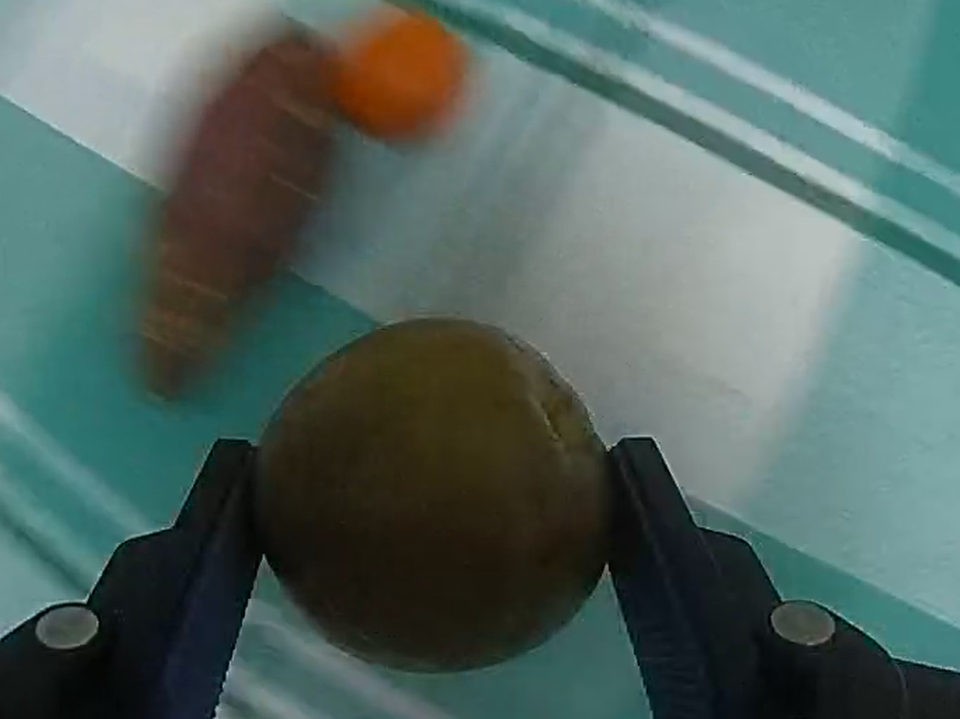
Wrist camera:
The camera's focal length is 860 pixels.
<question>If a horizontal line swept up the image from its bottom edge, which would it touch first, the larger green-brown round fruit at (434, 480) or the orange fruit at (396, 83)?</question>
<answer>The larger green-brown round fruit</answer>
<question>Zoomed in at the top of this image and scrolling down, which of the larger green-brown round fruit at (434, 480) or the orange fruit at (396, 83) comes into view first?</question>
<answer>The orange fruit</answer>
